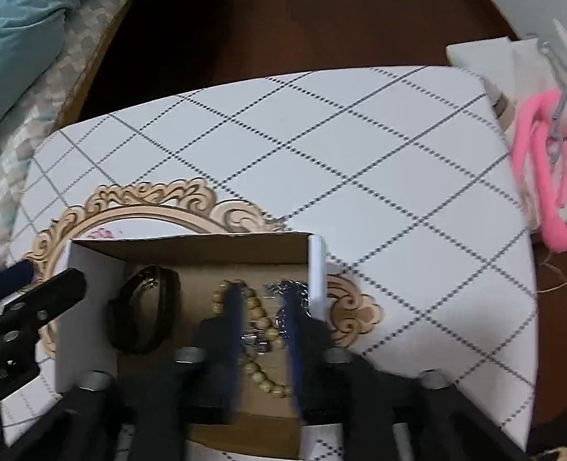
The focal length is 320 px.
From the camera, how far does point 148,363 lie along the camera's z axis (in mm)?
225

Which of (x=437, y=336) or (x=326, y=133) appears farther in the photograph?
(x=326, y=133)

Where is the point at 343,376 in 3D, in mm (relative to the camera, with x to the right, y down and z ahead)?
(16, 39, 77)

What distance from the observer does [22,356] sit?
8.5 centimetres

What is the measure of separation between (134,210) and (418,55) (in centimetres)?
88.7

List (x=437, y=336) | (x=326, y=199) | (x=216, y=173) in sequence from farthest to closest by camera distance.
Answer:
1. (x=216, y=173)
2. (x=326, y=199)
3. (x=437, y=336)

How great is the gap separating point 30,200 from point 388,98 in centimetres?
43.7

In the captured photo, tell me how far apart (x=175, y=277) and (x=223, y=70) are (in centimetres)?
85.3

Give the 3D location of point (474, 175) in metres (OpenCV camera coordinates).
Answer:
(0.152, -0.041, 0.216)

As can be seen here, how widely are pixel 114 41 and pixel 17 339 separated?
85.9 cm

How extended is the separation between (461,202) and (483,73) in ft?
1.59

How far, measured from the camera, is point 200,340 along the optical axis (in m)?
0.09

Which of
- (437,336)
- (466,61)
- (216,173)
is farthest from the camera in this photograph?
(466,61)

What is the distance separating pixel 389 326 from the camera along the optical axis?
20.2 cm

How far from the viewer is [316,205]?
0.779 ft

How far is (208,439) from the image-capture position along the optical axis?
0.15 m

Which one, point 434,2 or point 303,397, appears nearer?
point 303,397

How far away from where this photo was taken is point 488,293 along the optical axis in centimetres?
19.1

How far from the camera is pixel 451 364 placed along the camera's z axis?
0.607ft

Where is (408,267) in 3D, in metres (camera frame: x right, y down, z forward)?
(0.088, 0.026, 0.211)

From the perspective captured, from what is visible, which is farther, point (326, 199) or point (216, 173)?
point (216, 173)

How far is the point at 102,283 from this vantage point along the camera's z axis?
0.728 feet

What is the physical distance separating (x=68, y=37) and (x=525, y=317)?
0.78 metres
